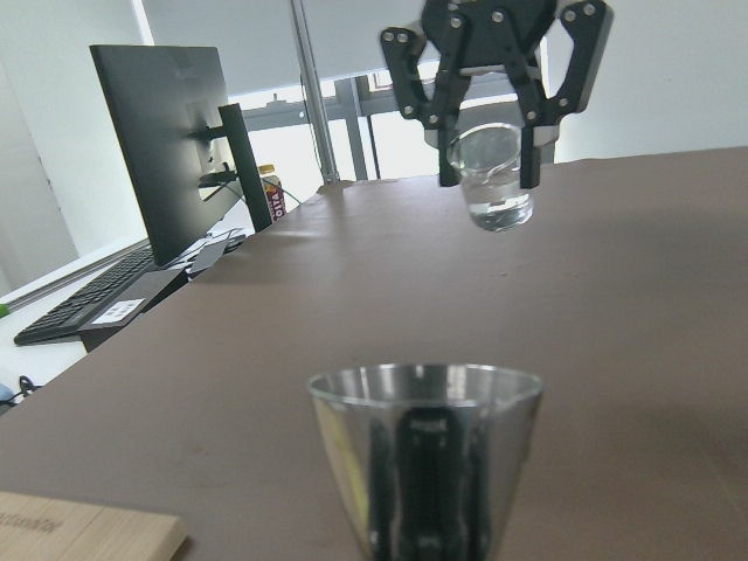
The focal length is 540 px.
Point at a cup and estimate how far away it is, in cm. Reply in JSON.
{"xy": [427, 441], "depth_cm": 10.1}
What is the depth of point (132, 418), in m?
0.505
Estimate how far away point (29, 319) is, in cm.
110.1
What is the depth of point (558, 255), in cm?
69.7
